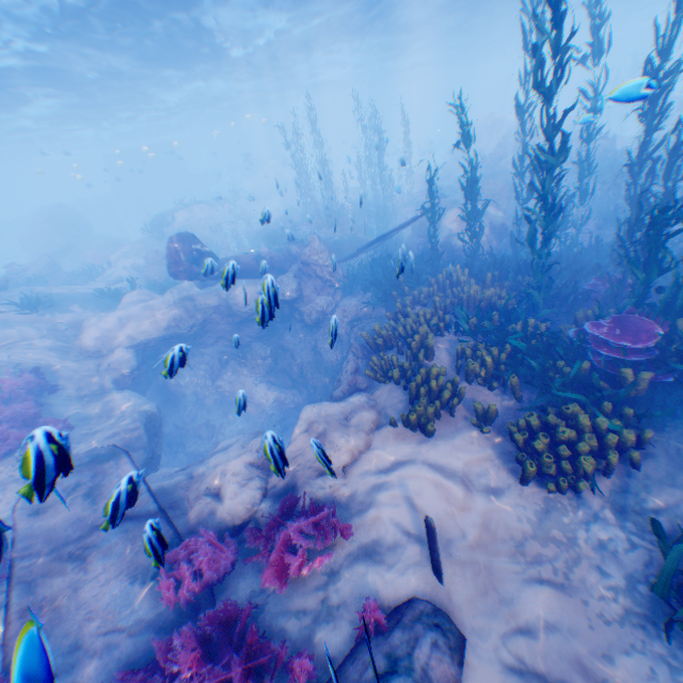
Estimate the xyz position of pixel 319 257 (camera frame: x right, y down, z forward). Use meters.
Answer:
(-0.90, -3.46, 14.10)

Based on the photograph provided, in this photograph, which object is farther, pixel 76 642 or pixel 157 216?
pixel 157 216

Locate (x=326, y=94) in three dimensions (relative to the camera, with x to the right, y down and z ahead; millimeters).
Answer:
(-2271, -36262, 50125)

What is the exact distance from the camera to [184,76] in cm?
2773

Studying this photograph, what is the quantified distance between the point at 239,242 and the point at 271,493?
2217 centimetres

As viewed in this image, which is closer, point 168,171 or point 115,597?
point 115,597

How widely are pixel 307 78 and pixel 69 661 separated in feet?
154

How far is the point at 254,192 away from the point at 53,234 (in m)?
23.5

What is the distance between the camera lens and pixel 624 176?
17.1 meters

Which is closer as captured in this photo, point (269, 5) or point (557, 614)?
point (557, 614)

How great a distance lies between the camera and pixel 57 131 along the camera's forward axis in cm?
3728

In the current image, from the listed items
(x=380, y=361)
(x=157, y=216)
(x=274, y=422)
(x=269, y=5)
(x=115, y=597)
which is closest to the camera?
(x=115, y=597)

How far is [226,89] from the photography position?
3475cm

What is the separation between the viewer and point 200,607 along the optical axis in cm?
482

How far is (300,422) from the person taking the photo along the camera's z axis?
6859 millimetres

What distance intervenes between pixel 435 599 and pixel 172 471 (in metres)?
6.72

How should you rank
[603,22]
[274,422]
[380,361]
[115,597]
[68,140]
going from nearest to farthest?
[115,597], [380,361], [603,22], [274,422], [68,140]

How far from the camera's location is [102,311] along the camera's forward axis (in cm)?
1653

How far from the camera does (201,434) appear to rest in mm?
14859

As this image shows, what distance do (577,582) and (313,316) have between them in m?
11.0

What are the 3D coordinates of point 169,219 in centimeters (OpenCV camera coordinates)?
(-1396, -990, 2766)

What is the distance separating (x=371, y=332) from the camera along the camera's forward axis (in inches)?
408

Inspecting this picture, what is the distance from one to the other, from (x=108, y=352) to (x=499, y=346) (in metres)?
14.3
